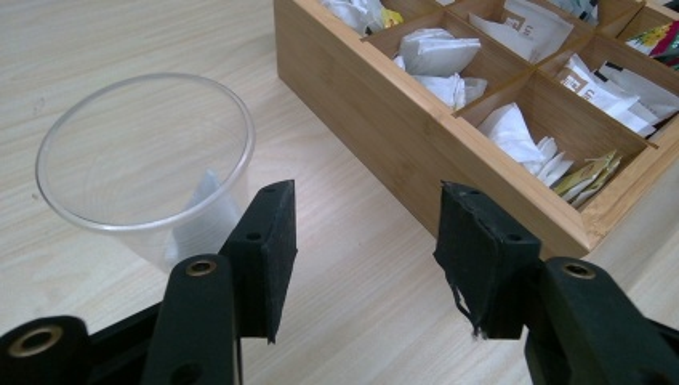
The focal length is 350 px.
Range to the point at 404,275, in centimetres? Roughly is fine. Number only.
20
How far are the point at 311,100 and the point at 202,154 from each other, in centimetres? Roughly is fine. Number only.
11
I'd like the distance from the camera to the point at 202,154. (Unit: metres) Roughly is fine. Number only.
0.17
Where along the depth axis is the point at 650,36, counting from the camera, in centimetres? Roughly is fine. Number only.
24
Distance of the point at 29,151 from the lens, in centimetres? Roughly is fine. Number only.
23
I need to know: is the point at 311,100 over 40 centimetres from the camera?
nope
